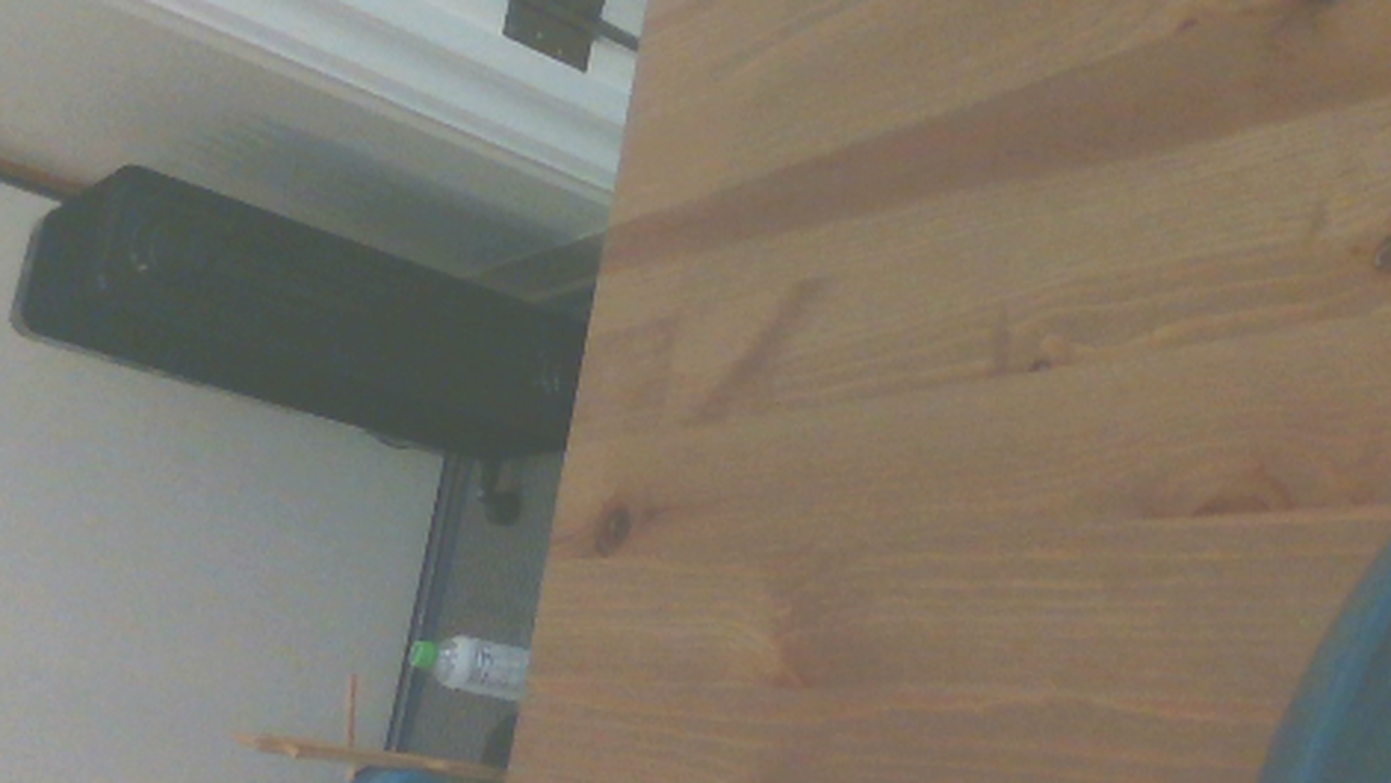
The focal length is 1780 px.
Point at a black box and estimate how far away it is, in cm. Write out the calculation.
Position in the image: (302, 314)
Opposite edges: (279, 403), (328, 235)
Apparent size = √((328 − 279)² + (403 − 235)²) = 175 px
True size ≈ 20.2 cm
Depth = focal length × true size ÷ apparent size = 1780 × 20.2 ÷ 175 = 205.5 cm
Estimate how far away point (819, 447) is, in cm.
58.3
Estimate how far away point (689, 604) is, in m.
0.620
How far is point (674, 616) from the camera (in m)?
0.624
